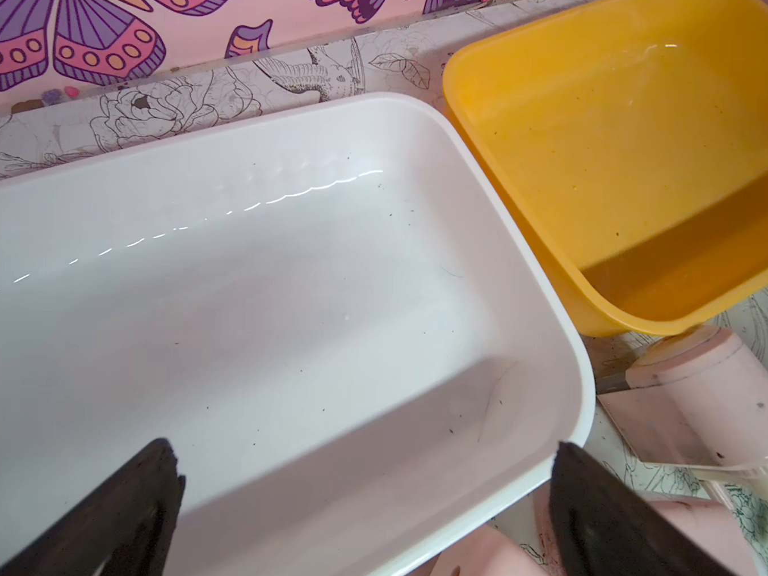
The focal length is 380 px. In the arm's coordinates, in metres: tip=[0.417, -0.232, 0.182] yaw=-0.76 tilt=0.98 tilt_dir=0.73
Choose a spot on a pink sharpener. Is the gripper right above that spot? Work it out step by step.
Pink sharpener: at (699, 402)
Going straight down, the gripper lands at: (333, 466)
Gap right in the image ≈ 0.187 m
Gap up in the image ≈ 0.027 m
Image right, in the arm's axes = (cos(yaw), sin(yaw)) = (cos(-0.76), sin(-0.76)) = (0.725, -0.689)
Image up, in the arm's axes = (-sin(yaw), cos(yaw)) = (0.689, 0.725)
Move = gap right · image right + gap up · image up = 0.187 · (0.725, -0.689) + 0.027 · (0.689, 0.725) = (0.154, -0.109) m
New position = tip + move = (0.417, -0.232) + (0.154, -0.109) = (0.571, -0.341) m
Distance to move = √(0.154² + (-0.109)²) = 0.189 m
Lined up (within 0.02 m)? 0.189 ≥ 0.02, so no
